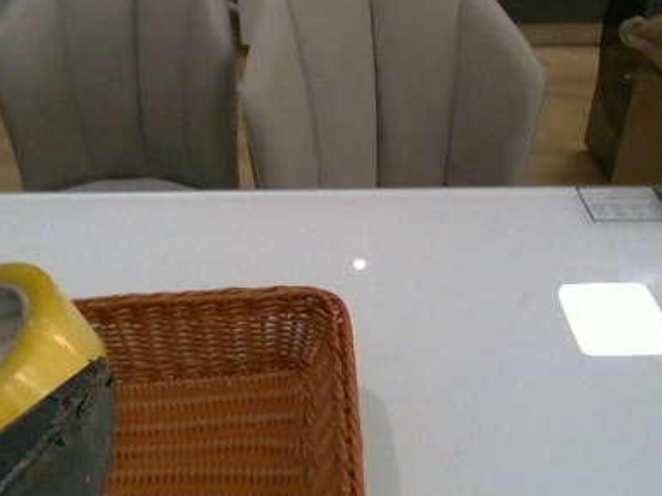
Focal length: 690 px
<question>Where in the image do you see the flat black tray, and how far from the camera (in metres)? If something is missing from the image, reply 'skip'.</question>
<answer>skip</answer>
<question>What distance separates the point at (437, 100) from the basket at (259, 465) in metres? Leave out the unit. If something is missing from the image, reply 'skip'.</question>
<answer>0.731</answer>
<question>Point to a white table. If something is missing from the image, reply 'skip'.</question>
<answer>(550, 414)</answer>
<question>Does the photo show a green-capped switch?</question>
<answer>no</answer>
